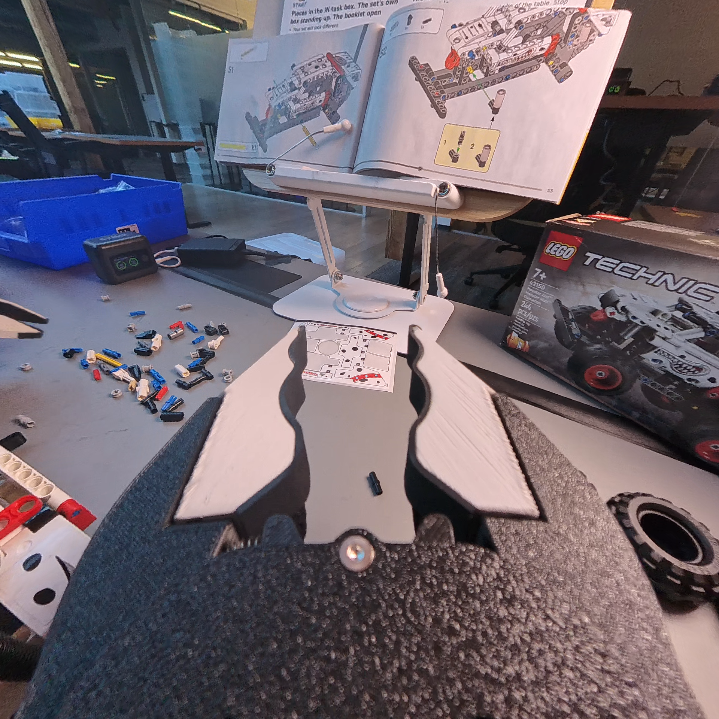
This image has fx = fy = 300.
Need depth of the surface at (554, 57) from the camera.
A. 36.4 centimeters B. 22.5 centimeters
B
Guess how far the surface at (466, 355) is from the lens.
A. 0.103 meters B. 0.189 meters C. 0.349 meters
C
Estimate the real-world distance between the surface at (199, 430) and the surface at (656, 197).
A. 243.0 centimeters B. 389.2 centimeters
B
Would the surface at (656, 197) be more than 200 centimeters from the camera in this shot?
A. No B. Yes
B
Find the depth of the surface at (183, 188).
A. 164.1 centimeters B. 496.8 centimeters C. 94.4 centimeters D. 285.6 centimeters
B
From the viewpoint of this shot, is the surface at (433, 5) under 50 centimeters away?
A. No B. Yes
B
